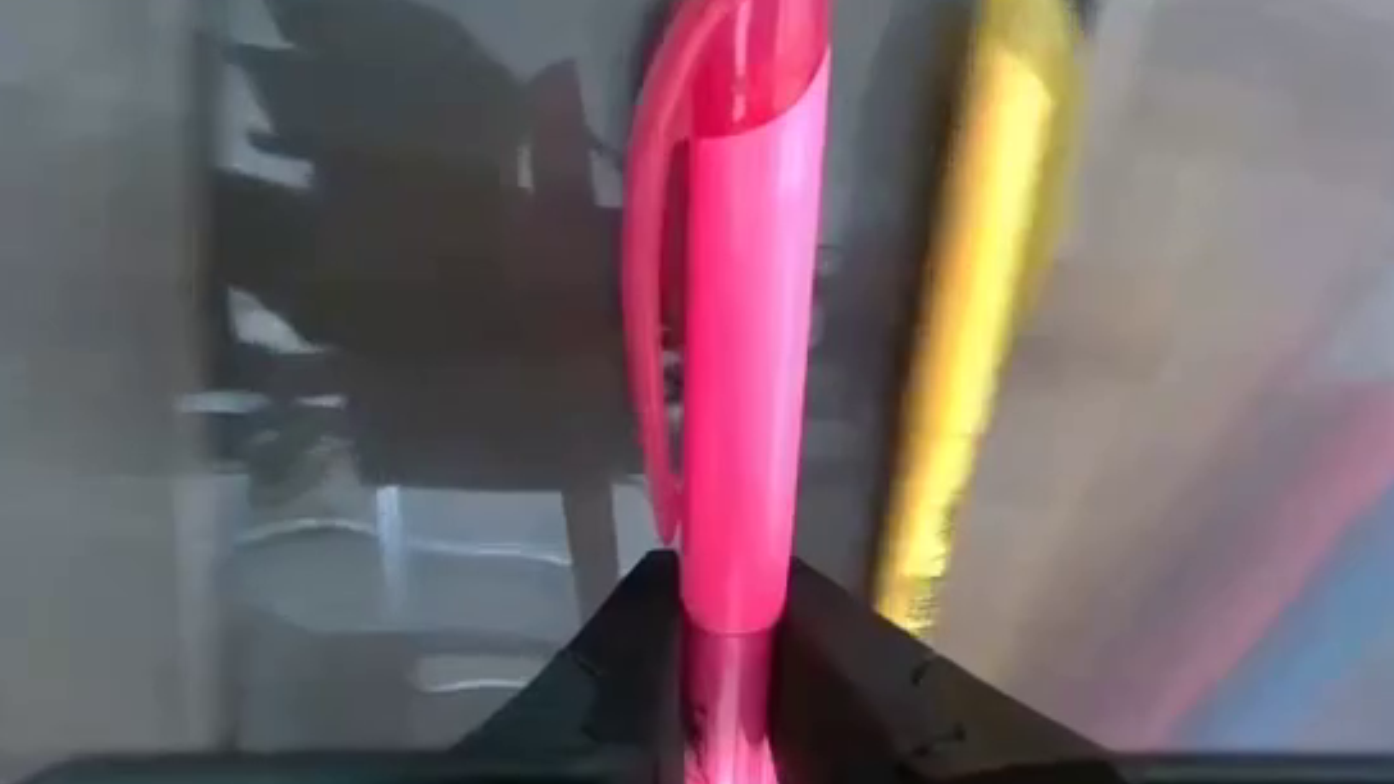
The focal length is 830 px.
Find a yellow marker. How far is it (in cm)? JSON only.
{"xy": [982, 290], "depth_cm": 12.1}
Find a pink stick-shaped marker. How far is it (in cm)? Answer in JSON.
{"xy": [734, 318], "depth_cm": 7.5}
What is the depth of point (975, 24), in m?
0.111
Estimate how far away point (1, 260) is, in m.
0.099
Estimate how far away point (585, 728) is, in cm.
6.2
